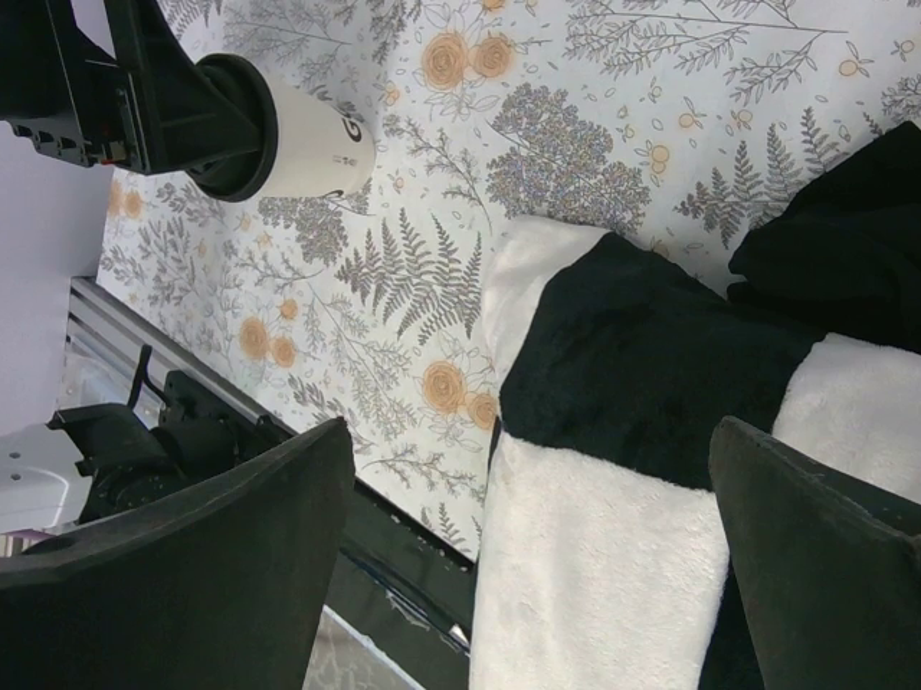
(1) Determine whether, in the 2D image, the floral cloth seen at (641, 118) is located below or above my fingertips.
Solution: above
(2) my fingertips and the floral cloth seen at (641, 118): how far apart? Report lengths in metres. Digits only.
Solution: 0.295
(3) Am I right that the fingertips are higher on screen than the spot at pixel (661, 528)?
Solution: yes
